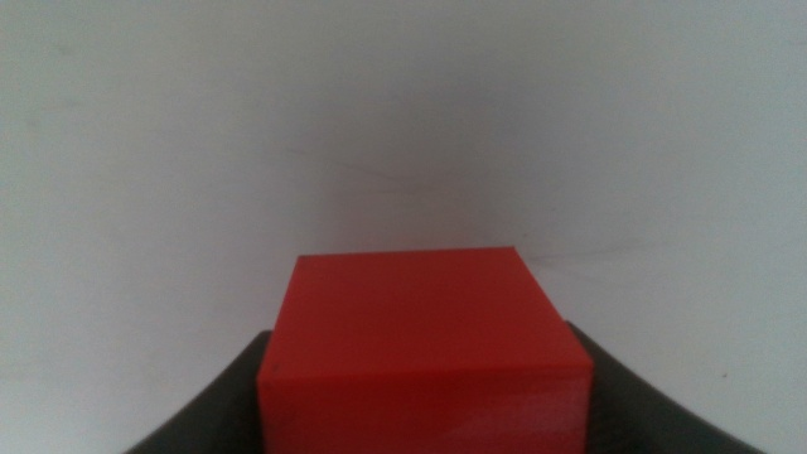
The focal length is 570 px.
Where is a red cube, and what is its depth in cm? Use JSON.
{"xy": [426, 360], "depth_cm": 9.1}
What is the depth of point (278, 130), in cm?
14.5
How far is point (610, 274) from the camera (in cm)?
17.1
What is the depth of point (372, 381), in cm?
8.8
